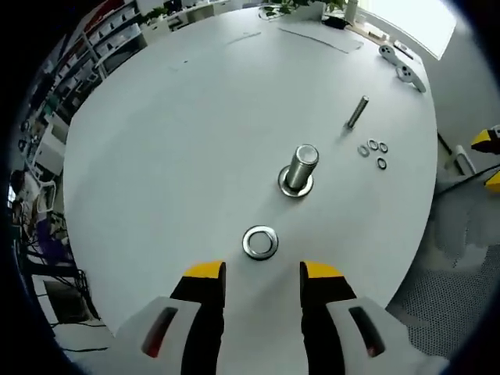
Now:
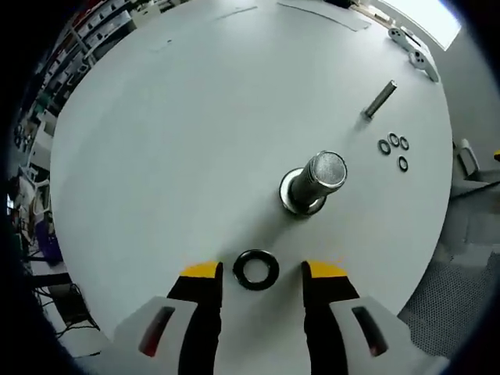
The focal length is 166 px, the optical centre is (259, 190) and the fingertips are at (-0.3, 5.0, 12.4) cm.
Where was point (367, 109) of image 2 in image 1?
[349, 121]
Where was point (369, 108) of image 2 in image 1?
[350, 120]
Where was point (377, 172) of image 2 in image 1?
[358, 172]
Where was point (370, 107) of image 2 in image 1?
[351, 119]
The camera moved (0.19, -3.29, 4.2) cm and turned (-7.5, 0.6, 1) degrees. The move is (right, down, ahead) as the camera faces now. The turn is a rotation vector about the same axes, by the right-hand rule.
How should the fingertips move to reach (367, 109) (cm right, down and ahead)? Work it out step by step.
Same point in image 1: (349, 121)
Lens distortion: too large to triangulate
Depth ≈ 13.9 cm
Right of the camera ≈ 11.9 cm
Down from the camera ≈ -8.9 cm
Offset = (right, down, depth) - fingertips = (11.9, -8.9, 13.9) - (-0.3, 5.0, 12.4) = (12.2, -13.9, 1.5) cm
If I closed now, would that point be between the fingertips? no
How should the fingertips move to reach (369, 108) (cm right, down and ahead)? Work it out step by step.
Same point in image 1: (350, 120)
Lens distortion: too large to triangulate
Depth ≈ 13.4 cm
Right of the camera ≈ 11.9 cm
Down from the camera ≈ -8.8 cm
Offset = (right, down, depth) - fingertips = (11.9, -8.8, 13.4) - (-0.3, 5.0, 12.4) = (12.2, -13.8, 1.0) cm
If I closed now, would that point be between the fingertips? no
